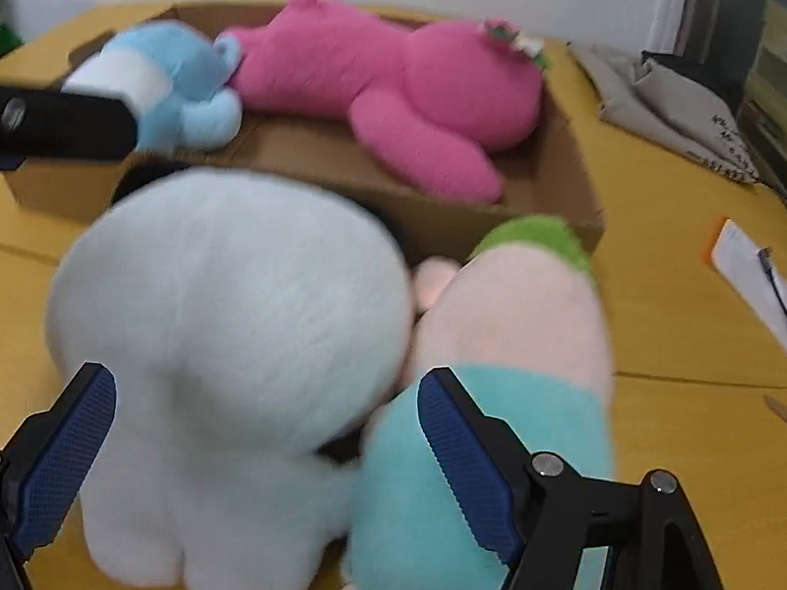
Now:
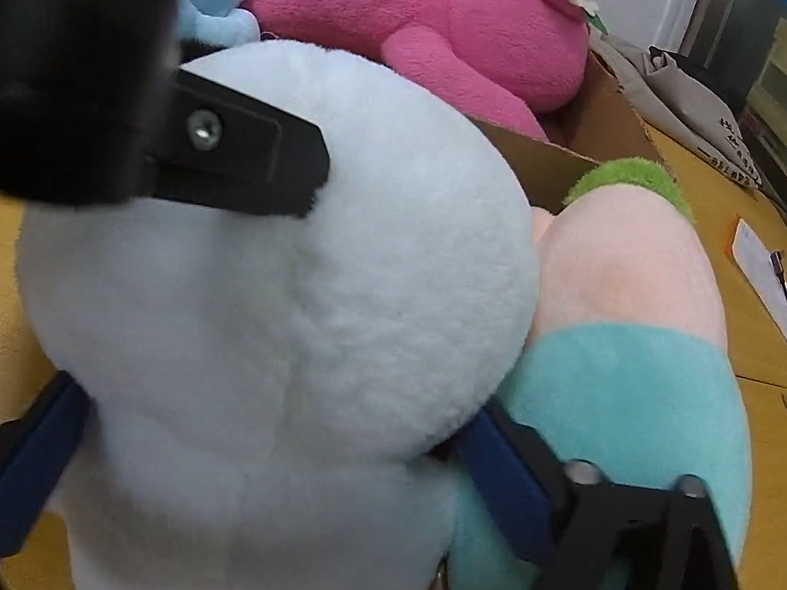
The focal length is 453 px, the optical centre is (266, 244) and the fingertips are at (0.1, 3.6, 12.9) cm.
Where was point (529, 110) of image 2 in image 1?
[481, 154]
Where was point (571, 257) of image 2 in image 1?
[453, 309]
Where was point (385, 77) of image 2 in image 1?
[264, 200]
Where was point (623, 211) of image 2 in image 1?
[503, 270]
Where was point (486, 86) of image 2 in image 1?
[436, 138]
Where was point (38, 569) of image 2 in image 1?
[62, 540]
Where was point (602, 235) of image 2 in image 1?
[482, 291]
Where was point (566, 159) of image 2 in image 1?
[476, 216]
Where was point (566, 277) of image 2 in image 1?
[447, 325]
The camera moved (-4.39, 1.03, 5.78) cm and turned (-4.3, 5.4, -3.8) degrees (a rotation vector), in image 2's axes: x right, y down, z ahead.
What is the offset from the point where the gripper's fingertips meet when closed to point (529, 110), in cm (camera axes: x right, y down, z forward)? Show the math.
Same point in image 1: (481, 154)
Lens distortion: too large to triangulate
Depth by eye ≈ 26.8 cm
Right of the camera ≈ 18.4 cm
Down from the camera ≈ -9.3 cm
From the fingertips = (right, down, depth) - fingertips = (18.4, -9.3, 26.8) - (0.1, 3.6, 12.9) = (18.3, -12.9, 13.9) cm
Between the fingers? no
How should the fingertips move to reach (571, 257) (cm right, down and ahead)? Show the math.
Same point in image 1: (453, 309)
Lens distortion: too large to triangulate
Depth by eye ≈ 11.6 cm
Right of the camera ≈ 9.4 cm
Down from the camera ≈ 0.4 cm
From the fingertips = (right, down, depth) - fingertips = (9.4, 0.4, 11.6) - (0.1, 3.6, 12.9) = (9.3, -3.2, -1.3) cm
Between the fingers? no
